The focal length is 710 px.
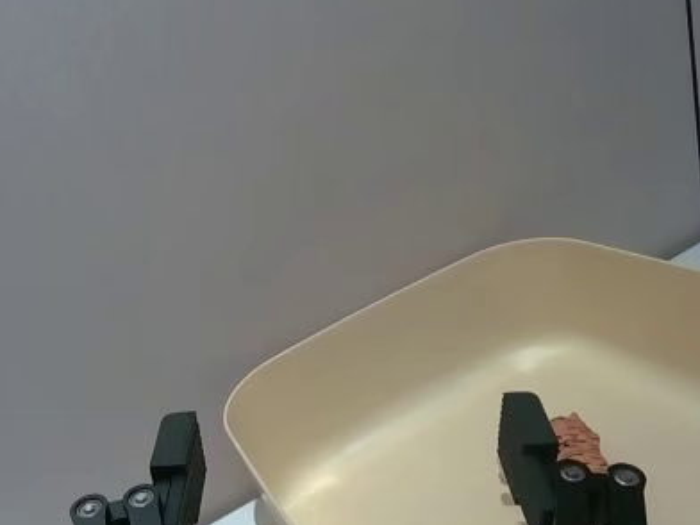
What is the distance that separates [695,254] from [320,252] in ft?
1.094

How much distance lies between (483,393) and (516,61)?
8.51 inches

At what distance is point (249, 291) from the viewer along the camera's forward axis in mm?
389

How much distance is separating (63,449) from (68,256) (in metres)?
0.099

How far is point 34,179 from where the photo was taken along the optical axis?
0.319 metres

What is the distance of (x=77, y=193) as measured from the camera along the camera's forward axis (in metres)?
0.331

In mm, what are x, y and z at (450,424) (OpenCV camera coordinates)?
(60, 97, 424)

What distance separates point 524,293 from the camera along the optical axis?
18.07 inches

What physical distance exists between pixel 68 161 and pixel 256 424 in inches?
6.53

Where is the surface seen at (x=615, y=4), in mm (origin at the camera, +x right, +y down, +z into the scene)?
(185, -180, 504)

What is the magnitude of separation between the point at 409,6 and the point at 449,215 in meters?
0.129

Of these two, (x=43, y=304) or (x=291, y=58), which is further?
(x=291, y=58)

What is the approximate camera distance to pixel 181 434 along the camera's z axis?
170 millimetres

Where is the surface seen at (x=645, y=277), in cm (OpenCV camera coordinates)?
(16.1, 0.9, 39.1)

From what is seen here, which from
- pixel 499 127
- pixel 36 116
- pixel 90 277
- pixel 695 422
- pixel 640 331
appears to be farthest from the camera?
pixel 499 127

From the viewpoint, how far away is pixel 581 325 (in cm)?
44.4

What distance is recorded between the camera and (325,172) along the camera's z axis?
40.4 centimetres

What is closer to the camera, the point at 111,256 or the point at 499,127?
the point at 111,256

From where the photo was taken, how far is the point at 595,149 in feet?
1.710

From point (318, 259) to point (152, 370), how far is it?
0.113 m

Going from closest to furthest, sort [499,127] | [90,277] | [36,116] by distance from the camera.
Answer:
[36,116], [90,277], [499,127]

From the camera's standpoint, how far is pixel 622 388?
41.2cm
